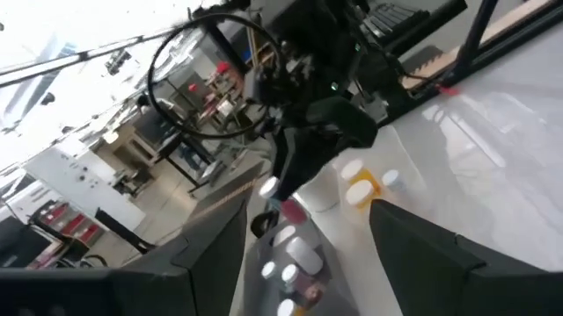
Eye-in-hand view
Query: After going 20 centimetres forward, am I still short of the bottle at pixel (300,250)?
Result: yes
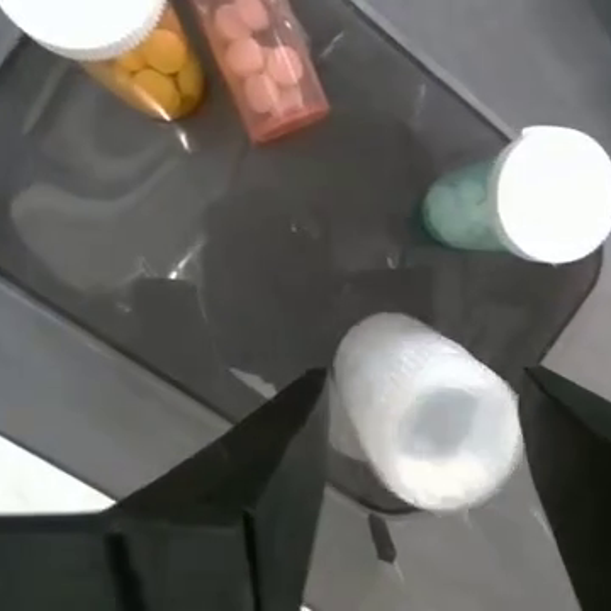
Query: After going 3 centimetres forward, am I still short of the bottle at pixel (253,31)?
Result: yes
